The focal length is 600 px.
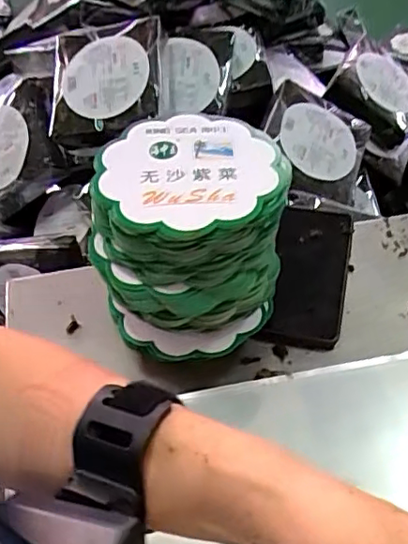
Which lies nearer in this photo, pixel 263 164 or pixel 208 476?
pixel 208 476

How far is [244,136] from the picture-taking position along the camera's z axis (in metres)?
0.465

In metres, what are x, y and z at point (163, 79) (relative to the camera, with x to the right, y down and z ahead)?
(-0.064, -0.303, 0.963)

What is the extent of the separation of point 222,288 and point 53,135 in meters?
0.650

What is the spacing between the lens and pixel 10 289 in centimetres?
58.0

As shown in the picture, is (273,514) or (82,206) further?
(82,206)

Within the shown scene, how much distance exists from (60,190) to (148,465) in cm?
89.9

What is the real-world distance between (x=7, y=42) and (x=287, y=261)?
834 mm

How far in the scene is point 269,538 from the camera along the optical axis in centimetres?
21.3

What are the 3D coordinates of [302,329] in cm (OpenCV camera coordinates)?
(8.8, 5.2, 53.0)

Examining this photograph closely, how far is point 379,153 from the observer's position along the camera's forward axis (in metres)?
1.180

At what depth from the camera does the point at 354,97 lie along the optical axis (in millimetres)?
1169

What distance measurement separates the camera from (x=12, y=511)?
244 mm

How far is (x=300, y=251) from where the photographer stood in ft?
1.934

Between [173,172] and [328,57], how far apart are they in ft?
3.321

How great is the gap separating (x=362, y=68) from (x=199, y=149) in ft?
2.822

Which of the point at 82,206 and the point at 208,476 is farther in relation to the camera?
the point at 82,206

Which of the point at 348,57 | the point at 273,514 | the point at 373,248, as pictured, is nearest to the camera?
the point at 273,514

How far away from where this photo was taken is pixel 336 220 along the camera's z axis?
0.616 metres

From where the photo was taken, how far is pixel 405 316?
55.4 cm

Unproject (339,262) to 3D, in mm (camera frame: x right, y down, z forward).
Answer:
(130, -9, 579)

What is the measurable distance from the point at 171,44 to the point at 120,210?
0.651 m

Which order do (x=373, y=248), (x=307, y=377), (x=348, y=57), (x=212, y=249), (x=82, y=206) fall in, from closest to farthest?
(x=212, y=249) < (x=307, y=377) < (x=373, y=248) < (x=82, y=206) < (x=348, y=57)
